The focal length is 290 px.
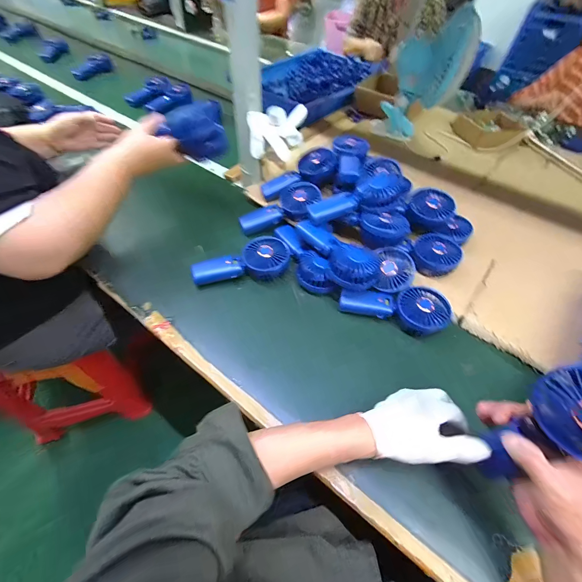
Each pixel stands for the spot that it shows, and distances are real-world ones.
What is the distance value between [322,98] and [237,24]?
614 millimetres

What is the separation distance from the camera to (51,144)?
686mm

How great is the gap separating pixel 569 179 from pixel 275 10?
68.56 inches

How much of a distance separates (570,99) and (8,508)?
2.630 m

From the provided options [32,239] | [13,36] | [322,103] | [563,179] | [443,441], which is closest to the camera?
[443,441]

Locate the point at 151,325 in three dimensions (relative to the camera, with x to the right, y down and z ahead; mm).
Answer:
(-231, 57, 475)

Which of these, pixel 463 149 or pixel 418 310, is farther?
pixel 463 149

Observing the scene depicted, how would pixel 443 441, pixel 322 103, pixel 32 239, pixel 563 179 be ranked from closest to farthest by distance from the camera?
pixel 443 441 < pixel 32 239 < pixel 563 179 < pixel 322 103

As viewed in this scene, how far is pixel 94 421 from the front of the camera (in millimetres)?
934

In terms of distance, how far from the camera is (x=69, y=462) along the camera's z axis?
0.860 metres

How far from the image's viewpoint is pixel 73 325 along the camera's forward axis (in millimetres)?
737

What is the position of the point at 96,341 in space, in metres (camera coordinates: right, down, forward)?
(-0.523, 0.135, 0.776)

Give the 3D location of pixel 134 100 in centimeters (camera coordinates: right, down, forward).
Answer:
(-53.5, -65.0, 98.1)

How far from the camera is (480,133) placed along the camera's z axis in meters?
0.890

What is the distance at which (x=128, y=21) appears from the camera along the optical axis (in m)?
1.649

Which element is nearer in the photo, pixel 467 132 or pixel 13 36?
pixel 467 132

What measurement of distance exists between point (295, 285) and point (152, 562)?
1.391 ft

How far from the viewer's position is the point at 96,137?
0.754 m

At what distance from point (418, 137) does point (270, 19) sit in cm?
138.4

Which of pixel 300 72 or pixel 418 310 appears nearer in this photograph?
pixel 418 310

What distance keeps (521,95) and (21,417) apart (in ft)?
7.591

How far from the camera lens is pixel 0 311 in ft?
2.044

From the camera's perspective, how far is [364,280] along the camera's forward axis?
47.5cm
